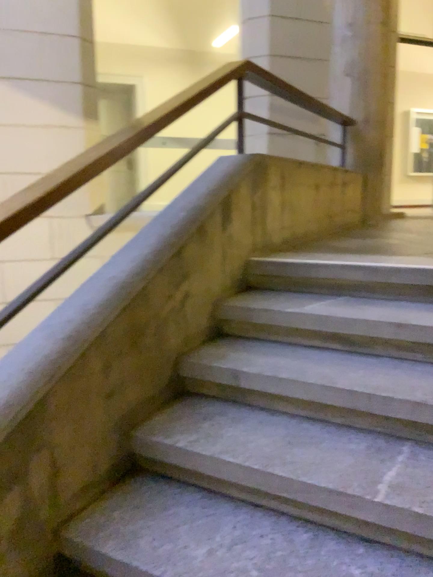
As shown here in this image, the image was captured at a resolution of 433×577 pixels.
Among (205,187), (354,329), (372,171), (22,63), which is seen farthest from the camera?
(372,171)

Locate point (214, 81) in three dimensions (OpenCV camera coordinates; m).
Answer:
(-0.01, -0.91, 2.18)

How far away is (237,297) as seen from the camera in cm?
219

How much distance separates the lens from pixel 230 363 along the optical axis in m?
1.82

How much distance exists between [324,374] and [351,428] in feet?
0.64

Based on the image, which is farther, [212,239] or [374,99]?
[374,99]

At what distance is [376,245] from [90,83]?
3.10 m

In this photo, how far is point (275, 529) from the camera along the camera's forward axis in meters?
1.34

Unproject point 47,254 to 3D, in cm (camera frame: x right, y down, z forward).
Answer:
(-158, -26, 454)

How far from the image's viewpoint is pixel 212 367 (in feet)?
6.01

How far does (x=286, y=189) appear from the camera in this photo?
2811 millimetres

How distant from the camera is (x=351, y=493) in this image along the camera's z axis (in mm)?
1271

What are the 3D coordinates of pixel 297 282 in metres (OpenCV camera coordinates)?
(0.39, 0.00, 2.28)

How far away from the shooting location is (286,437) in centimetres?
154

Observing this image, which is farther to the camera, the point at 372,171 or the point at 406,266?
the point at 372,171

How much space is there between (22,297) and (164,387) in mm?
651

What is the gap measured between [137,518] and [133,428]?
1.01 ft

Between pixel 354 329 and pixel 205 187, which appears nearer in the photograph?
pixel 354 329

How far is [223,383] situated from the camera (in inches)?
71.7

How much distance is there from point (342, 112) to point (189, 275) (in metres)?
3.07

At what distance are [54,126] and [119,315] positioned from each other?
3416 millimetres

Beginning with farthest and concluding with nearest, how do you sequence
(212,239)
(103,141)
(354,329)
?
(212,239) → (354,329) → (103,141)

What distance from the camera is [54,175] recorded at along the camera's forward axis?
1.48 m
